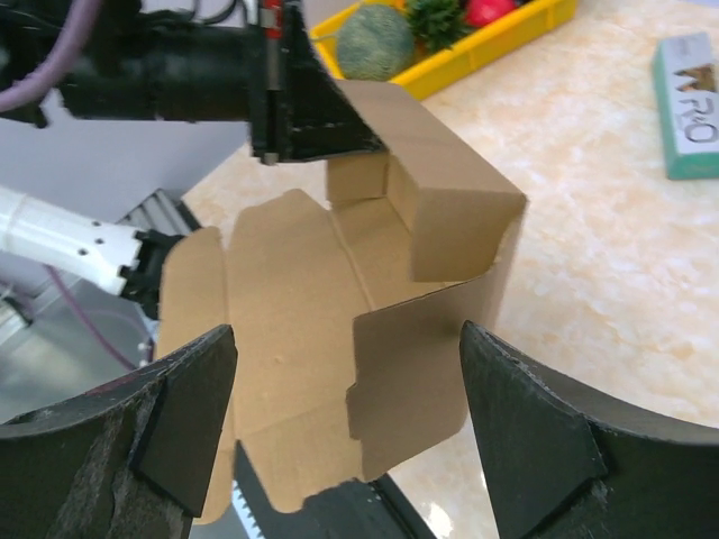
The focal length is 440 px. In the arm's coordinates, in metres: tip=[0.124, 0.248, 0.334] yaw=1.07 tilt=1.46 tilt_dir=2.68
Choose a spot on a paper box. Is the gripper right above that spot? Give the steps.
Paper box: at (348, 300)
Spot straight below the gripper: (464, 476)
Gap right in the picture ≈ -0.037 m
Gap up in the picture ≈ 0.074 m
Picture right, in the arm's axes = (cos(yaw), sin(yaw)) = (cos(1.07), sin(1.07)) = (0.480, 0.877)
Picture up, in the arm's axes = (-sin(yaw), cos(yaw)) = (-0.877, 0.480)
Move = gap right × picture right + gap up × picture up = -0.037 × (0.480, 0.877) + 0.074 × (-0.877, 0.480) = (-0.083, 0.003) m
Goal = tip + move = (0.124, 0.248) + (-0.083, 0.003) = (0.041, 0.251) m
Distance to move = √((-0.083)² + 0.003²) = 0.083 m
Lined up (within 0.02 m)? 0.083 ≥ 0.02, so no
